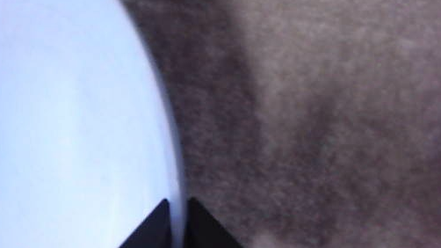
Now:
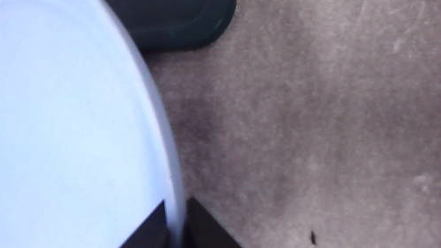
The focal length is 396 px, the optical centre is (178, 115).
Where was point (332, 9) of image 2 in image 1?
out of view
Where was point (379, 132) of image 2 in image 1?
out of view
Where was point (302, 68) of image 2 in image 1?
out of view
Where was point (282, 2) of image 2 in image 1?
out of view
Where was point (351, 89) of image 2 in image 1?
out of view
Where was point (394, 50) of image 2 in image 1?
out of view
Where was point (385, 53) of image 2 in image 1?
out of view
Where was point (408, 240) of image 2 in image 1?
out of view
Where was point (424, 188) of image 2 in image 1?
out of view
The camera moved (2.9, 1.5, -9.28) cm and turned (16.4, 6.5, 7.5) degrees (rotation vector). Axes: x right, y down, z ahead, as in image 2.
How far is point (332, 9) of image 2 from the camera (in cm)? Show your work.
In image 1: out of view, so can't triangulate
Estimated depth ≈ 18.0 cm
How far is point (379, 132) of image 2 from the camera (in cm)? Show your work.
In image 1: out of view, so can't triangulate
Estimated depth ≈ 16.6 cm
